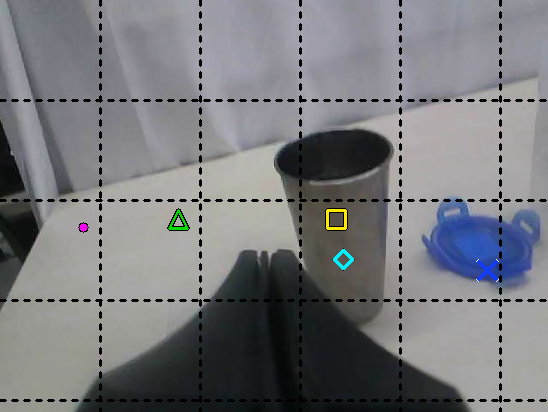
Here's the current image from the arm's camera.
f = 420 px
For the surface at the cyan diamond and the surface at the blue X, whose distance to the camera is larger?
surface at the blue X
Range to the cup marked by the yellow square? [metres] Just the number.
0.296
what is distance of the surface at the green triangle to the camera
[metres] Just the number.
0.555
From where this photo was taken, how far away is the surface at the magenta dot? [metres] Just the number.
0.582
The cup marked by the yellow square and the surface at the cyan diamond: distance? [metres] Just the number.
0.038
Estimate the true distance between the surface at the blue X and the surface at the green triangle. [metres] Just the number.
0.360
